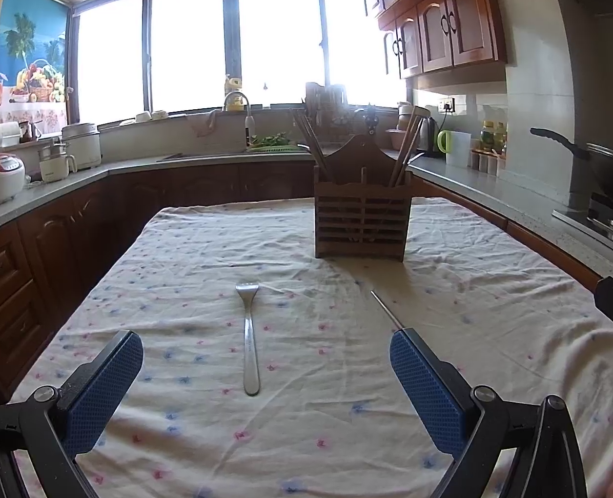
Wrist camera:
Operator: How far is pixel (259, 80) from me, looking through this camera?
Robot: Maybe 187.8 centimetres.
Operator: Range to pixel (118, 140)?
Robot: Somewhere near 172.1 centimetres.
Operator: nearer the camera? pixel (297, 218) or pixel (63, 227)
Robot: Pixel (297, 218) is the nearer one.
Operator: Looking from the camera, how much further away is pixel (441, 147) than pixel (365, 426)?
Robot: 99.1 centimetres farther.
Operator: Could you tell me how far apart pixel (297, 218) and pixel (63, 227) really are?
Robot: About 100.7 centimetres apart.
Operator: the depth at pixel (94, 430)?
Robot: Roughly 5.8 centimetres.
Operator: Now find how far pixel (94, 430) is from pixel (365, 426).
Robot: It's about 19.0 centimetres.
